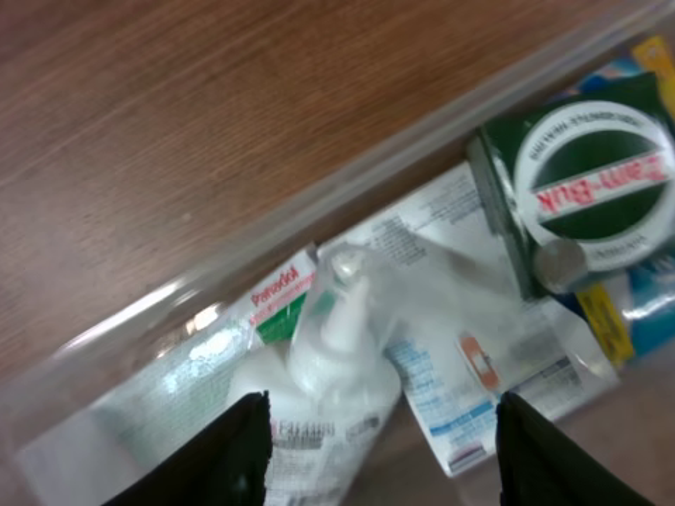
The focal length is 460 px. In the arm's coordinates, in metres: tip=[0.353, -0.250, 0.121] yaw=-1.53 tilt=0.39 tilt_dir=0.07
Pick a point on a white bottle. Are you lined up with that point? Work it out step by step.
White bottle: at (326, 377)
Going straight down, the gripper lands at: (387, 330)
Gap right in the picture ≈ -0.021 m
Gap up in the picture ≈ -0.013 m
Picture right, in the arm's axes = (cos(yaw), sin(yaw)) = (cos(-1.53), sin(-1.53)) = (0.041, -0.999)
Picture up, in the arm's axes = (-sin(yaw), cos(yaw)) = (0.999, 0.041)
Move = gap right × picture right + gap up × picture up = -0.021 × (0.041, -0.999) + (-0.013) × (0.999, 0.041) = (-0.014, 0.020) m
Target = tip + move = (0.353, -0.250) + (-0.014, 0.020) = (0.339, -0.230) m
Distance to move = √((-0.014)² + 0.020²) = 0.024 m
Lined up (within 0.02 m)? 0.024 ≥ 0.02, so no
